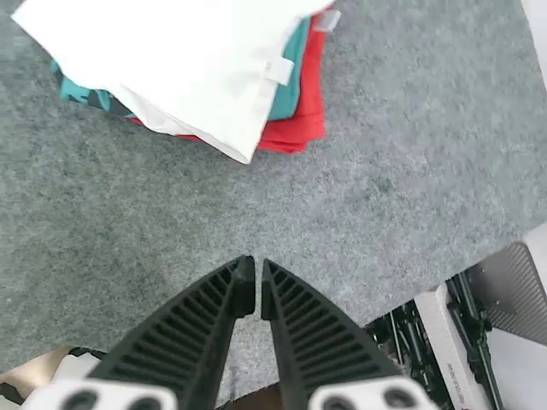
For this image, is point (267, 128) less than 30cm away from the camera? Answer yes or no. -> Yes.
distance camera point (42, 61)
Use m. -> About 0.243m.
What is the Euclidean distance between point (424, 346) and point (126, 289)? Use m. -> About 1.140m.
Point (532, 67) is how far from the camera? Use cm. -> About 36.3cm.
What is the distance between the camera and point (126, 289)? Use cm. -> About 26.6cm.
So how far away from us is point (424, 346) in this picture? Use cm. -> About 119.2cm.
